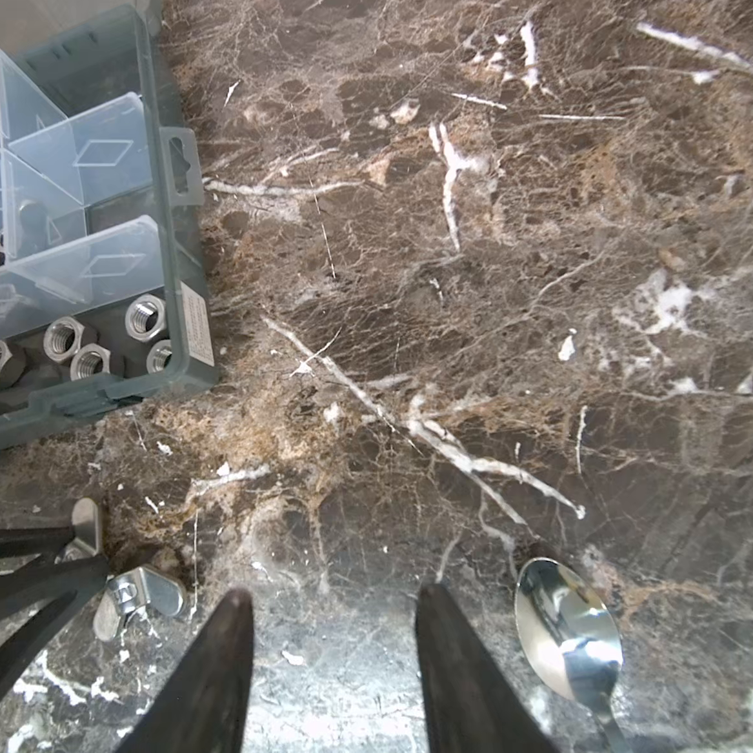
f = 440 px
Of the two upright gridlines in a rule-of-thirds overlay, which one, left or right, is closer to the grey organizer box at (186,254)? Left
Suppose I mirror this picture across its horizontal axis. Would the grey organizer box at (186,254) then appear on the right or left? Left
